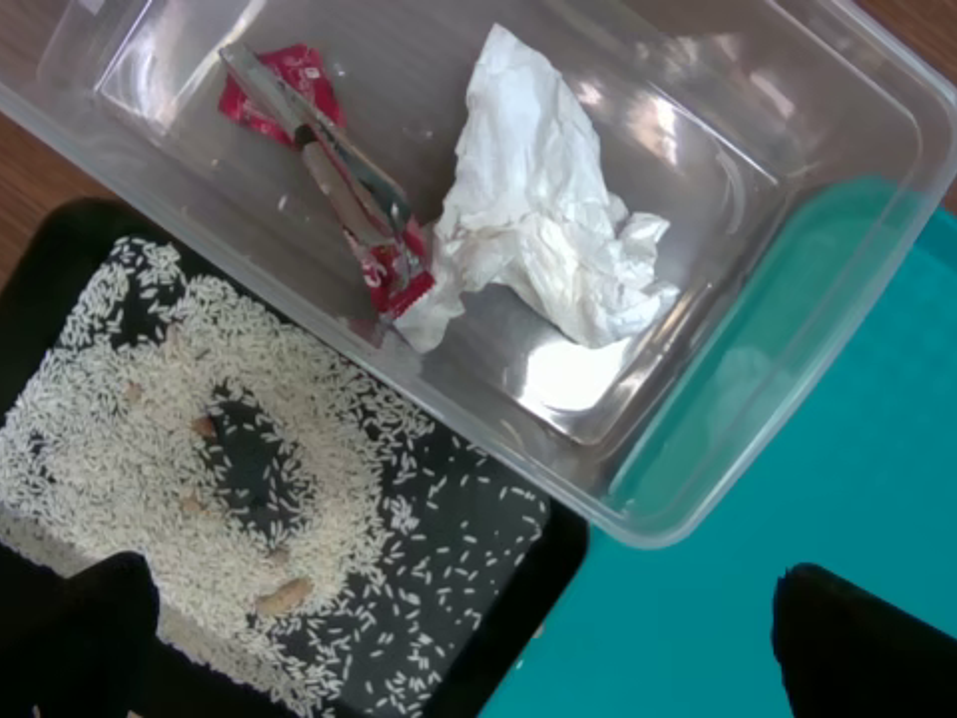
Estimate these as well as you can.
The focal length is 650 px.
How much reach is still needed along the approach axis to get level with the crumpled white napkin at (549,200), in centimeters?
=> 19.2 cm.
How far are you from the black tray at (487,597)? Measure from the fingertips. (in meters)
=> 0.242 m.
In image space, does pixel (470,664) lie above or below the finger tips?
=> Below.
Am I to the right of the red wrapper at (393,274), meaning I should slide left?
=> Yes.
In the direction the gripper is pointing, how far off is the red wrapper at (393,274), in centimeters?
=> 19.5 cm.
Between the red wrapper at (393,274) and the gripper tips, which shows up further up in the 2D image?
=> The red wrapper at (393,274).
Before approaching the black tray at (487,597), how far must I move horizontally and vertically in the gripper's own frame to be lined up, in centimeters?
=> Right: 1.0 cm, down: 17.5 cm.
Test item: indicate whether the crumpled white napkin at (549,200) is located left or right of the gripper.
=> Right.
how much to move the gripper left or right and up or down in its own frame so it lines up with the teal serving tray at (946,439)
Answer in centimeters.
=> Right: 23.9 cm, down: 10.5 cm.
